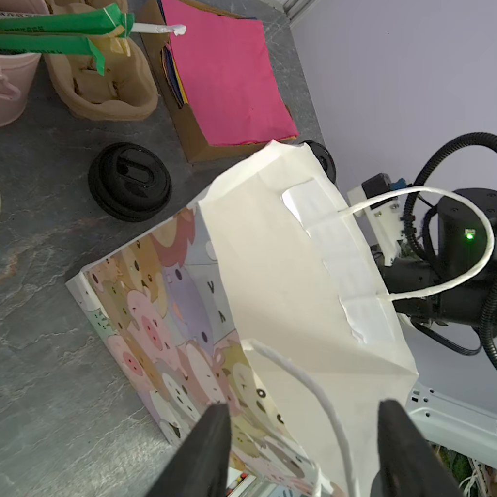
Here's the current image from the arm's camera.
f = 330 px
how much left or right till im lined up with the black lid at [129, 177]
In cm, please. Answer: Left by 19.5 cm.
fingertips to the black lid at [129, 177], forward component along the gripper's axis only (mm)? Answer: Approximately 307 mm.
